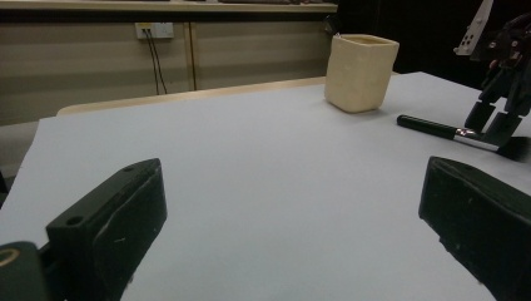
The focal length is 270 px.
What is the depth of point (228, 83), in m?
1.660
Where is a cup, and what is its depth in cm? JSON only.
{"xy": [362, 70], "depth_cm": 40.0}
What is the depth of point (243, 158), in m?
0.318
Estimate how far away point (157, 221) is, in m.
0.085
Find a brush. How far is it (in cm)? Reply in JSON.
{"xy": [440, 129], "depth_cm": 38.4}
